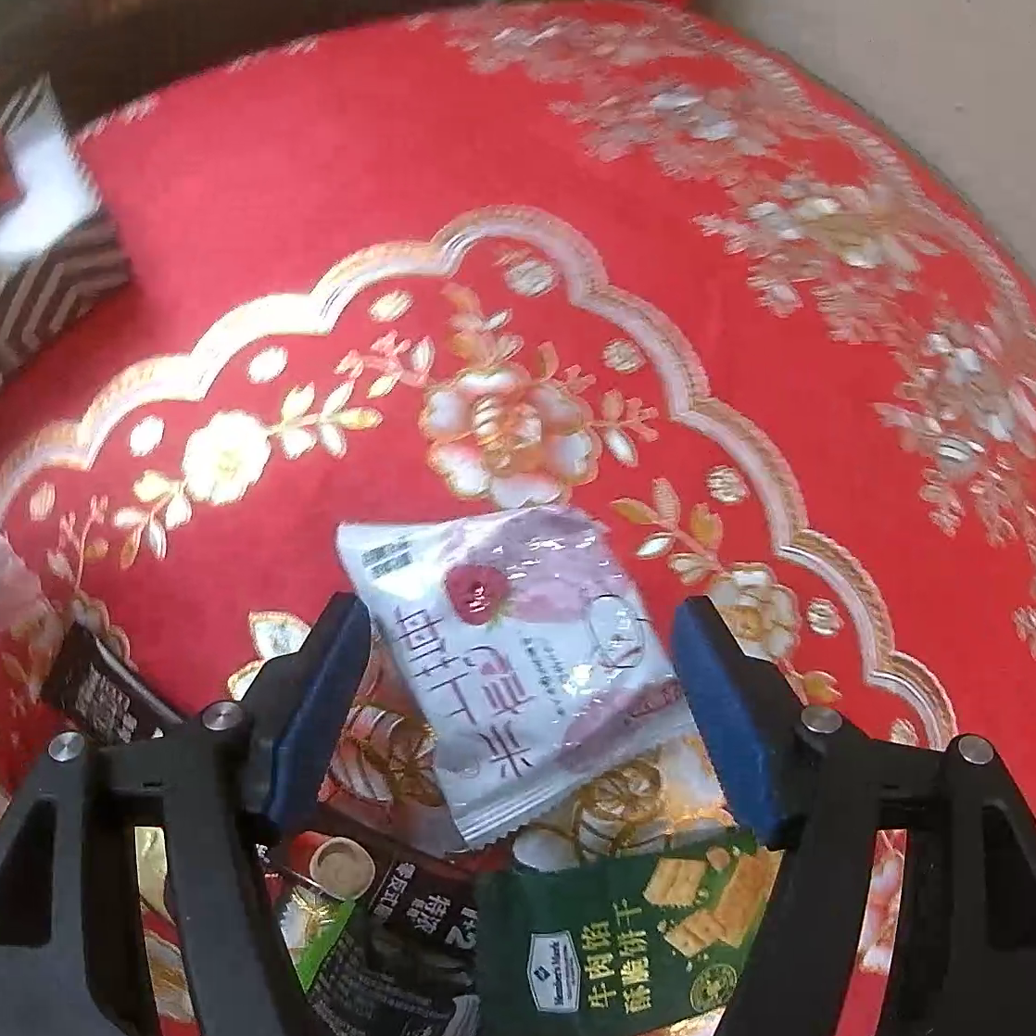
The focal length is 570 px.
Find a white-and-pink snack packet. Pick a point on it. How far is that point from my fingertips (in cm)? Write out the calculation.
Where the fingertips would meet: at (524, 626), depth ≈ 12.9 cm
White-and-pink snack packet: at (525, 662), depth ≈ 11.8 cm
Ahead = object depth − fingertip depth = 11.8 − 12.9 = -1.1 cm
Right of the fingertips ≈ 0.0 cm
Down from the fingertips ≈ 0.5 cm
Straight-line distance = √(ahead² + right² + down²) = √((-1.1)² + 0.0² + 0.5²) = 1.2 cm
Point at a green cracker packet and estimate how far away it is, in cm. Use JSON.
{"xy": [627, 940], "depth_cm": 9.6}
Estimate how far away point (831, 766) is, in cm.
6.3
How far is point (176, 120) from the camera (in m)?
0.226
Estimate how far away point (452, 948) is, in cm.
9.7
